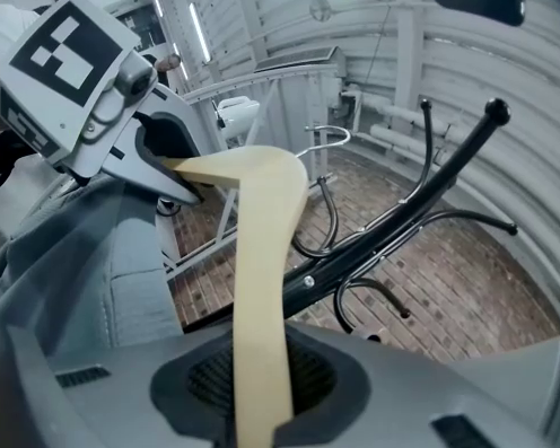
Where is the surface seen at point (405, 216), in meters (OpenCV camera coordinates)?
(0.176, -0.013, 0.213)

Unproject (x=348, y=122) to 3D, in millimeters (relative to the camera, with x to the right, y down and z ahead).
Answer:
(639, -940, 1421)

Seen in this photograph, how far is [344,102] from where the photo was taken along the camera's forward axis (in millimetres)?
1226

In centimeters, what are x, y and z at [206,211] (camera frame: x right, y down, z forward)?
(-49.0, -8.6, 107.2)

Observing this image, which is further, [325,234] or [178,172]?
[325,234]

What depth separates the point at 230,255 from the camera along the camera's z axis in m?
0.816

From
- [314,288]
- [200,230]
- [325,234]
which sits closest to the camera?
[314,288]

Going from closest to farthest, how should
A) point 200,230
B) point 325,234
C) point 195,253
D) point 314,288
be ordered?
point 314,288 → point 195,253 → point 325,234 → point 200,230

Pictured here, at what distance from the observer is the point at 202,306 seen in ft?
2.139

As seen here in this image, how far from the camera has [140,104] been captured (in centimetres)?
9.9

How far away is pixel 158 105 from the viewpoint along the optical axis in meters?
0.110

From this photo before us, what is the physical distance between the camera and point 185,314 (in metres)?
0.631

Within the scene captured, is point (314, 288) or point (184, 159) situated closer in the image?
point (184, 159)

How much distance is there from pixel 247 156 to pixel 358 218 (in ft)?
2.818

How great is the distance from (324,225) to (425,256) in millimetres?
512

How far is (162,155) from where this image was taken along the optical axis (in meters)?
0.158

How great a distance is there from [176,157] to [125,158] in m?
0.063

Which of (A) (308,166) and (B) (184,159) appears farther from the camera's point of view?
(A) (308,166)

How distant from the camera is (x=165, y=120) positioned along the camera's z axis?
11.8 cm

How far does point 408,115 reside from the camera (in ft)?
2.598

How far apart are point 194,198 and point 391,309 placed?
734 millimetres

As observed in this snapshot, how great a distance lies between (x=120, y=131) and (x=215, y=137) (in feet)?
1.732

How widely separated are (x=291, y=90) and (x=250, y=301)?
0.889 meters
